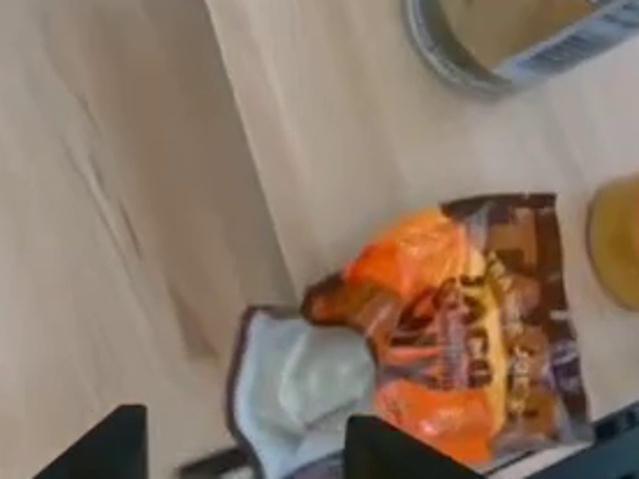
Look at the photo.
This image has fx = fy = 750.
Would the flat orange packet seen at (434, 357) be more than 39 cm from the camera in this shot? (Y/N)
N
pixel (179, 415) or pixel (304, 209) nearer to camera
Pixel (304, 209)
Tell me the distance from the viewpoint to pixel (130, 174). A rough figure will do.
34 cm
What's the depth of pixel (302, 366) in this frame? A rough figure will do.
19 cm
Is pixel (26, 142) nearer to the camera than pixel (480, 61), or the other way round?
Pixel (480, 61)
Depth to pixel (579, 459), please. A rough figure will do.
21 cm
